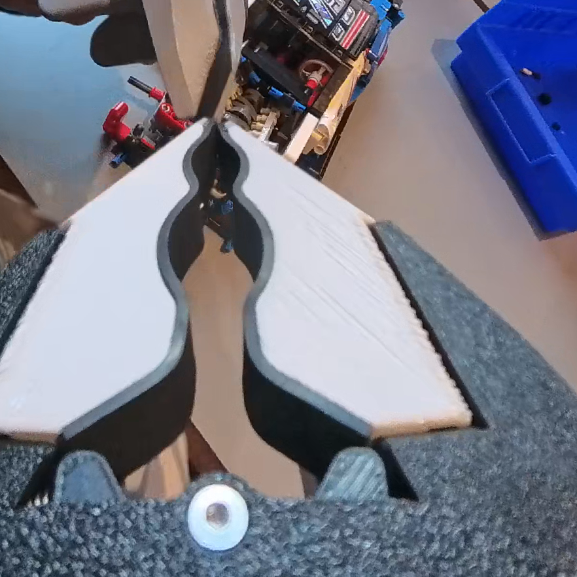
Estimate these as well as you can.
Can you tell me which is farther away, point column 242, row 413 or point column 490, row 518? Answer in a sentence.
I think point column 242, row 413.
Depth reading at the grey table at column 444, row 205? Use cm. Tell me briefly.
Approximately 43.8 cm.
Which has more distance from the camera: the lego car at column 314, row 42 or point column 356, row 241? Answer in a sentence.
I'd go with the lego car at column 314, row 42.
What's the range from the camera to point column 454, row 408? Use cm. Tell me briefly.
7.4 cm.
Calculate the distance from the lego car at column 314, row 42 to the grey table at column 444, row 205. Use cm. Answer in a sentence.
That's roughly 18.5 cm.
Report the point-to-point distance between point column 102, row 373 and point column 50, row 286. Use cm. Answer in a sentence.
That's roughly 2.0 cm.
